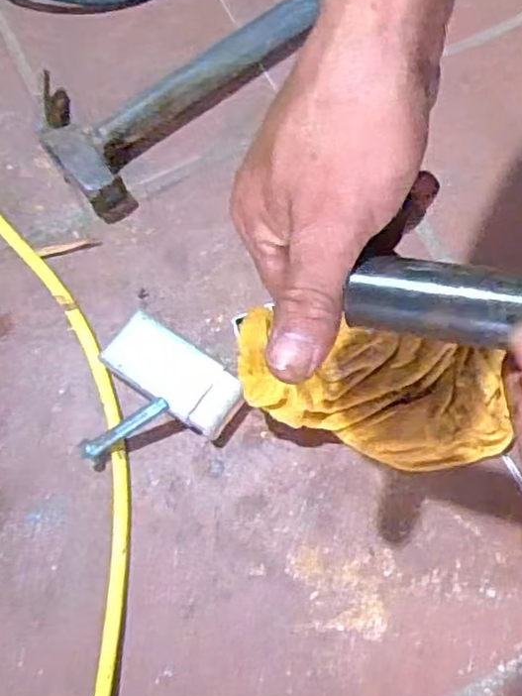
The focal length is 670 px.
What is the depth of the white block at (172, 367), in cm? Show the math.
Opposite edges: (116, 335), (233, 417)
True size: about 9.4 cm
Size in pixels = sqrt((233 - 116)^2 + (417 - 335)^2) = 143 px
Distance from the camera = focal length * true size / size in pixels = 670 * 9.4 / 143 = 44.0 cm
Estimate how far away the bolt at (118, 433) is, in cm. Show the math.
Opposite edges: (86, 459), (159, 398)
True size: about 6.0 cm
Size in pixels = sqrt((159 - 86)^2 + (459 - 398)^2) = 95 px
Distance from the camera = focal length * true size / size in pixels = 670 * 6.0 / 95 = 42.3 cm
